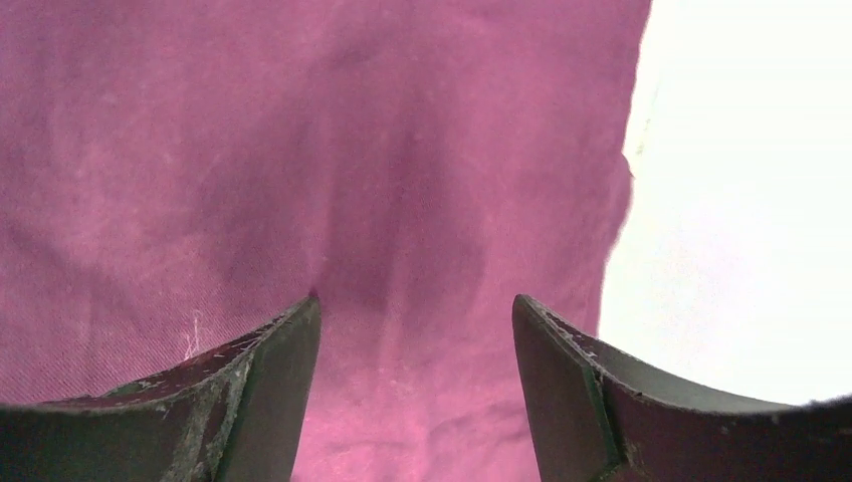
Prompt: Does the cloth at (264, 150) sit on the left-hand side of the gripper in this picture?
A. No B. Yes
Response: B

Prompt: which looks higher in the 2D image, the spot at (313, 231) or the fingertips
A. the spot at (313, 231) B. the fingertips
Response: A

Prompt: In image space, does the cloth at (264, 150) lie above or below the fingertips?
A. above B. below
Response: A

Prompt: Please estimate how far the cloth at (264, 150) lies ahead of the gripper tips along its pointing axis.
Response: 0.026 m.

